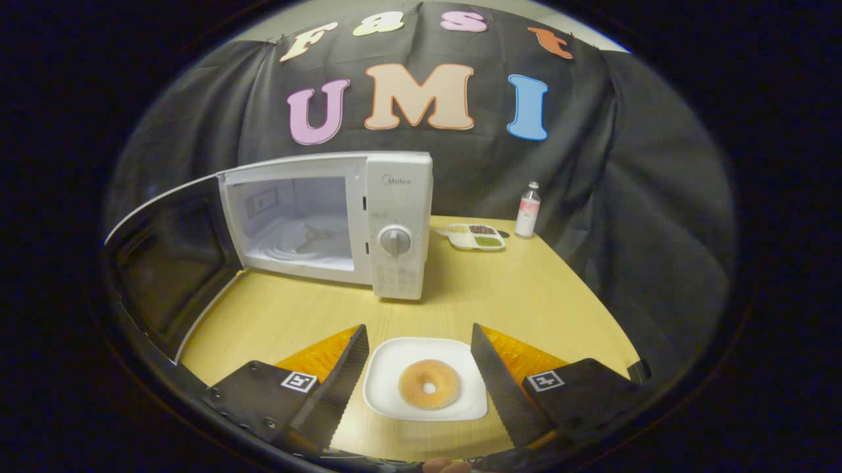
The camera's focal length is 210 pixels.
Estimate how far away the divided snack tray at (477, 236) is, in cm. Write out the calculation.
Real size ≈ 18.1 cm
Edges: (440, 234), (503, 239)
Apparent size = √((503 - 440)² + (239 - 234)²) = 63 px
Depth = focal length · real size / apparent size = 210 · 18.1 / 63 = 60.3 cm
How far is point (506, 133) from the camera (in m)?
0.562
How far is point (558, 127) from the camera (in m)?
0.511
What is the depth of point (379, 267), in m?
0.306
